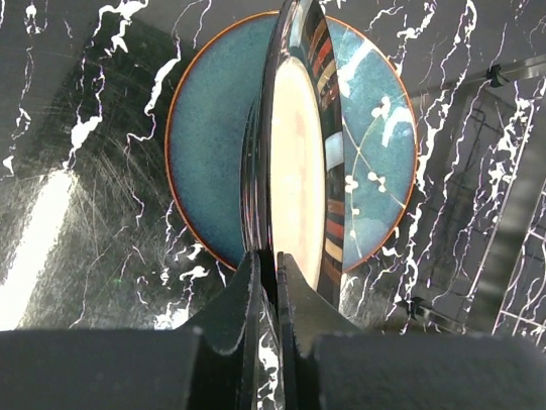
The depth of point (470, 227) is 41.3 cm.
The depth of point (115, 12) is 28.6 cm.
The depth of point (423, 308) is 39.6 cm.
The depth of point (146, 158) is 30.1 cm.
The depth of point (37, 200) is 28.0 cm.
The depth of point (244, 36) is 29.1 cm.
